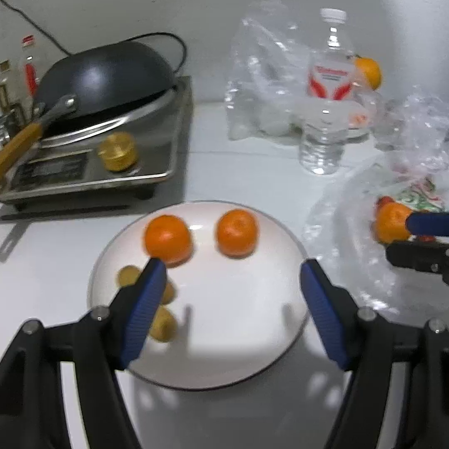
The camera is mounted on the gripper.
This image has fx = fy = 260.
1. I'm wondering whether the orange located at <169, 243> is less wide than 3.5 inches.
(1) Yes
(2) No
1
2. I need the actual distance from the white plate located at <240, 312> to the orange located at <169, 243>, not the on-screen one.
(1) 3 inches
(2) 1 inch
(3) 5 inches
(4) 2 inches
1
